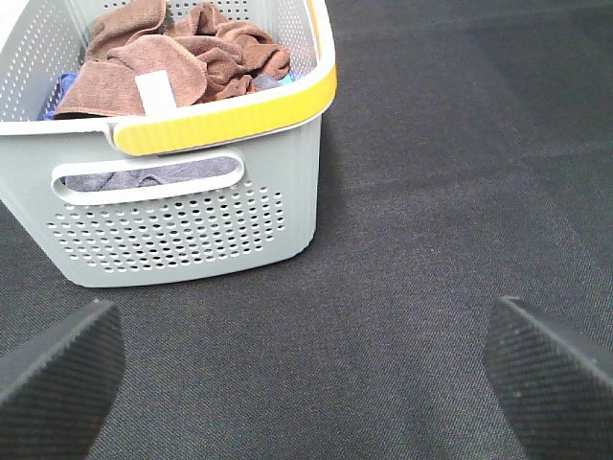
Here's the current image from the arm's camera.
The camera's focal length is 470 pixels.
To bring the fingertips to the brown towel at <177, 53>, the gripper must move 11 cm left, 5 cm up and 35 cm forward.
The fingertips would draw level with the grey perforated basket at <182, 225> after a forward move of 23 cm.
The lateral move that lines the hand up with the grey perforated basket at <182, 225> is 9 cm left.
